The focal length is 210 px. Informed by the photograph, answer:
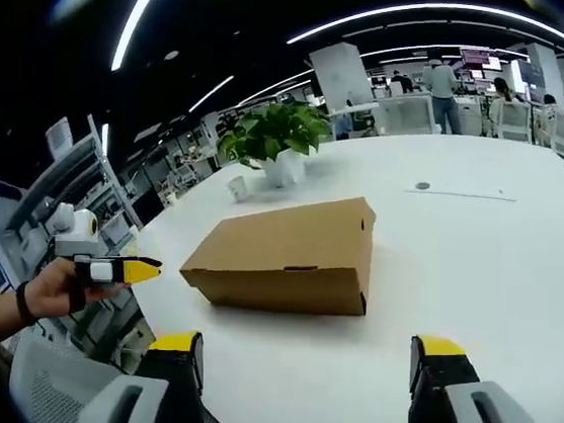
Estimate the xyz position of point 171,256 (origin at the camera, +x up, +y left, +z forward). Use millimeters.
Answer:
(-140, 379, 649)

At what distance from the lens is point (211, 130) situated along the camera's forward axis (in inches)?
229.59

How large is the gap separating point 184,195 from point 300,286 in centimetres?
152.7

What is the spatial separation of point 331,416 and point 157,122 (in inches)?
255.48

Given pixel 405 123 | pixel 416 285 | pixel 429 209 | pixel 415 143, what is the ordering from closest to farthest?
1. pixel 416 285
2. pixel 429 209
3. pixel 415 143
4. pixel 405 123

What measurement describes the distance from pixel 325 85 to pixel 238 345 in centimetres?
577.1

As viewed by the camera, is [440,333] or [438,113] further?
[438,113]

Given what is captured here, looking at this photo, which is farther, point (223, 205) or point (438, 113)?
point (438, 113)

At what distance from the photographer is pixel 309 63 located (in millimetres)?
4794

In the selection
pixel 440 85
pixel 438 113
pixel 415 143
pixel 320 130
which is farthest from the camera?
pixel 438 113

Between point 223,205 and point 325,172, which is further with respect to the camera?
point 223,205

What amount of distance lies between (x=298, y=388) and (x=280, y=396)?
23 millimetres

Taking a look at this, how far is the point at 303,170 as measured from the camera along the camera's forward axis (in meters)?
0.785

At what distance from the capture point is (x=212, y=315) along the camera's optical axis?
341mm

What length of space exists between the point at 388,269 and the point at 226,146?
2.023ft

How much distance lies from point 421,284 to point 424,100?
169.3cm

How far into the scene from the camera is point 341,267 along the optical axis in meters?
0.198

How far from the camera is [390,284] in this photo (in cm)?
25.8

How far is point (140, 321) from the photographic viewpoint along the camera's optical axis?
65.29 inches

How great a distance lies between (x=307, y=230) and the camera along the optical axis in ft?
0.935

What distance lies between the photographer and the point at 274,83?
5257mm

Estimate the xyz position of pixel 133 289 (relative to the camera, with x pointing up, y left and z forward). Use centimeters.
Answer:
(-24.0, 51.5, 56.3)

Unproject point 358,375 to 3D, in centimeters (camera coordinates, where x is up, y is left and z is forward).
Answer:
(-17.5, -7.9, 16.8)
